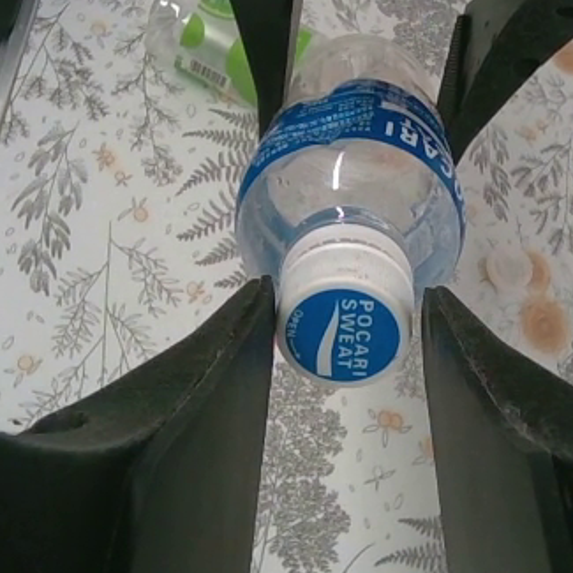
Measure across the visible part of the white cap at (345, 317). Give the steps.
Real span ≈ 3.5 cm
Edges: (345, 224), (345, 386)
Apparent span = 386 - 224 = 162 px
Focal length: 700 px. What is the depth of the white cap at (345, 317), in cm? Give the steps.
Depth = focal length · real span / apparent span = 700 · 3.5 / 162 = 15.1 cm
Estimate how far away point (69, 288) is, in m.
0.394
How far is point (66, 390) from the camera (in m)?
0.372
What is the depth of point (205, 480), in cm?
8.1
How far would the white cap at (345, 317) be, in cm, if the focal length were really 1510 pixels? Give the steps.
Depth = focal length · real span / apparent span = 1510 · 3.5 / 162 = 32.6 cm
